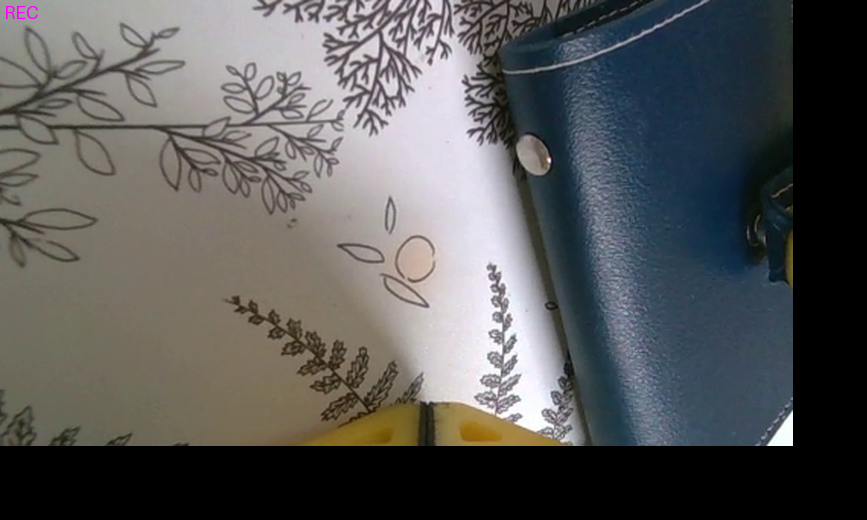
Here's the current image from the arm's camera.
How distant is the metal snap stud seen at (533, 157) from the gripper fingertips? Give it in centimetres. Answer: ~5 centimetres
